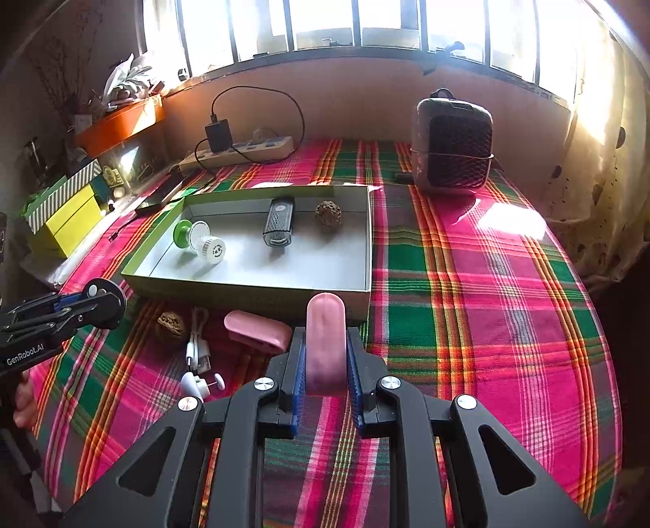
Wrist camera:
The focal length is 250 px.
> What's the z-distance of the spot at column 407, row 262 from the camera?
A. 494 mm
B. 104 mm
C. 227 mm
C
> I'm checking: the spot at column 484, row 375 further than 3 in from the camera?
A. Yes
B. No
A
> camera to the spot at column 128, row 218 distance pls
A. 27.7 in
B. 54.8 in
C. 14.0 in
C
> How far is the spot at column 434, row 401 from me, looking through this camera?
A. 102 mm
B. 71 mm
B
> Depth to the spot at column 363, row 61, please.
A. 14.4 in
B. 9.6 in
A
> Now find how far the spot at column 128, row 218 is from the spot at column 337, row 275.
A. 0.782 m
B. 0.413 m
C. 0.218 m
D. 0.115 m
B
